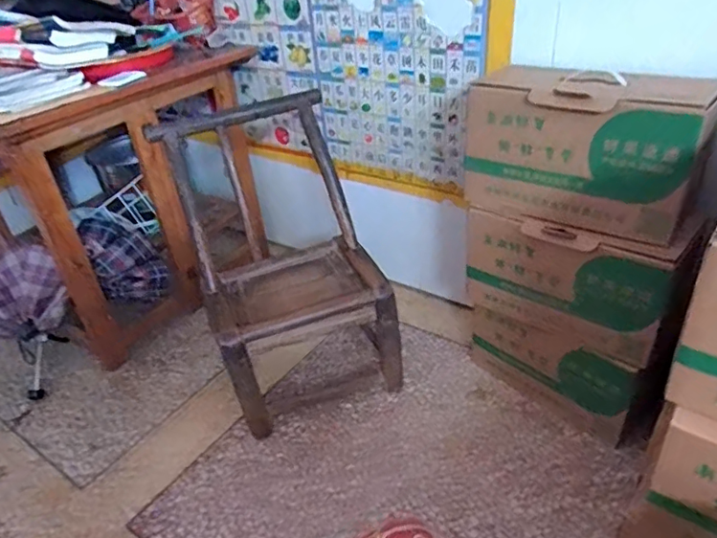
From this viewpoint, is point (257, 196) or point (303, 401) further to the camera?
point (257, 196)

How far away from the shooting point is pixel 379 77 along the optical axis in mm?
1313

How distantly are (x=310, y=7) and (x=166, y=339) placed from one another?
0.966 metres

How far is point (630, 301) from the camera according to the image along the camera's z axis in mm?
968

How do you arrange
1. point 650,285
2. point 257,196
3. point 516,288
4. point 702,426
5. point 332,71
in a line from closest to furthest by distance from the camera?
1. point 702,426
2. point 650,285
3. point 516,288
4. point 332,71
5. point 257,196

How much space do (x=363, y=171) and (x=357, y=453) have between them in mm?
771

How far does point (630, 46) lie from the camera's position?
1045 millimetres

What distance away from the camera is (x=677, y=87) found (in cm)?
88.9

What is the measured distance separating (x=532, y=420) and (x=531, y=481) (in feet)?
0.520

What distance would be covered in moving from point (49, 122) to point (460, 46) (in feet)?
2.902

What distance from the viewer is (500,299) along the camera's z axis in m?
1.160

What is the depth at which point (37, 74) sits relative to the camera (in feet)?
3.751

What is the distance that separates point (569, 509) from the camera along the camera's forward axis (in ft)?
3.339

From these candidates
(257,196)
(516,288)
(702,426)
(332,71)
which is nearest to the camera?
(702,426)

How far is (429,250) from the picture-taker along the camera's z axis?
1.579m

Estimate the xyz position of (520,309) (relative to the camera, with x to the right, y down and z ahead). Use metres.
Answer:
(0.342, 0.086, 1.146)

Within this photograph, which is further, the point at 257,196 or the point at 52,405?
the point at 257,196

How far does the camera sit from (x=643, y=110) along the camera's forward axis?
2.672 ft

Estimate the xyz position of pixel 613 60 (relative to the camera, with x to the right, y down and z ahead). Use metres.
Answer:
(0.497, -0.406, 1.064)

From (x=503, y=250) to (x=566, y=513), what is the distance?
509mm

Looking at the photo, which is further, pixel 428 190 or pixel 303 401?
pixel 428 190

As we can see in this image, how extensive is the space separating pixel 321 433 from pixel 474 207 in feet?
1.960

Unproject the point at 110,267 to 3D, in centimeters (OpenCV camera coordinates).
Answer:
(-62.5, -0.4, 135.2)
